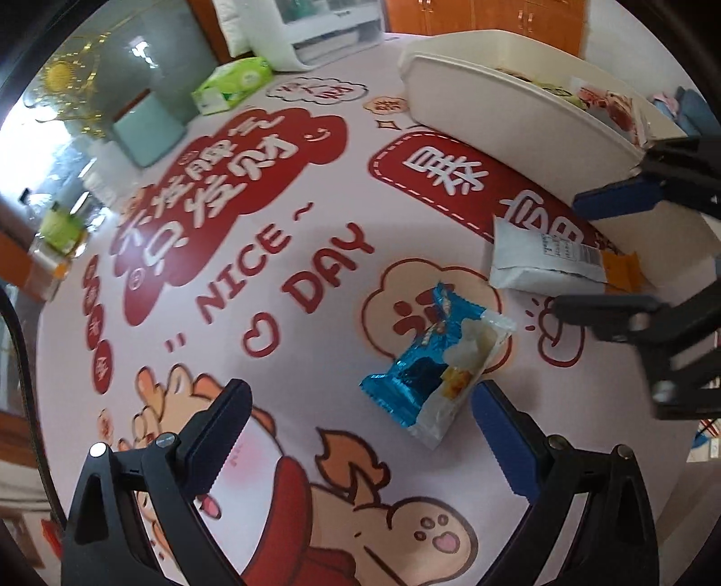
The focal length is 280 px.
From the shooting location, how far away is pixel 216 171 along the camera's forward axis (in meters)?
0.273

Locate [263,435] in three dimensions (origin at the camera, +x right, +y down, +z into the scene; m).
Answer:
(-0.058, 0.079, 0.148)

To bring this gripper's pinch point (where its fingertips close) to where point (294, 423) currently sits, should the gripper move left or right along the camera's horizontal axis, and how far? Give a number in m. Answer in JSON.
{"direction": "left", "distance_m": 0.037}

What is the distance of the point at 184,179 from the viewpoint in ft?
0.946

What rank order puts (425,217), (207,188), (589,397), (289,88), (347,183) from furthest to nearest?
(289,88), (207,188), (347,183), (425,217), (589,397)

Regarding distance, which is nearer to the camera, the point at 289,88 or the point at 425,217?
the point at 425,217

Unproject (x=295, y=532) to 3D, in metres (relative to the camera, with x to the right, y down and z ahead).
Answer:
(-0.038, 0.134, 0.120)

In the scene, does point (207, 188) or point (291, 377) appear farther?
point (207, 188)

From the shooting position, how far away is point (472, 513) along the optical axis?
0.110 meters

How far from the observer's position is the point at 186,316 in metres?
0.194

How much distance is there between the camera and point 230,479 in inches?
5.46

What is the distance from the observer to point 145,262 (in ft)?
0.778

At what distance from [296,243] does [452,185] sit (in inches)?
5.10

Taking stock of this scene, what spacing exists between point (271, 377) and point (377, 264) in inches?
3.90

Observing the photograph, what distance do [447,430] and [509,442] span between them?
62mm

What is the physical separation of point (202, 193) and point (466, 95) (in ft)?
0.927

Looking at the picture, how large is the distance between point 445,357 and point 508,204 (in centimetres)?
13.7

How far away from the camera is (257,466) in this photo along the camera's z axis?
141mm

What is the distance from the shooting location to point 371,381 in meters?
0.137

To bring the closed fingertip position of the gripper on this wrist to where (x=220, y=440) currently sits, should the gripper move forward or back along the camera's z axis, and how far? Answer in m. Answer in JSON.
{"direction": "back", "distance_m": 0.051}

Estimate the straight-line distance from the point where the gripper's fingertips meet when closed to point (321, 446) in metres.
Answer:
0.050

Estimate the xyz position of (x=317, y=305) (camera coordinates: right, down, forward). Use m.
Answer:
(-0.026, 0.000, 0.175)

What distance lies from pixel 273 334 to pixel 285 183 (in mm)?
145

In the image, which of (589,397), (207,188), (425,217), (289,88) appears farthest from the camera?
(289,88)

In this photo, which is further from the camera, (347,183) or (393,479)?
(347,183)

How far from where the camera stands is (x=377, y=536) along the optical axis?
0.373 ft

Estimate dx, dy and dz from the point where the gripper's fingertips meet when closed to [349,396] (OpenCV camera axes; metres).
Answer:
(-0.005, 0.016, 0.019)
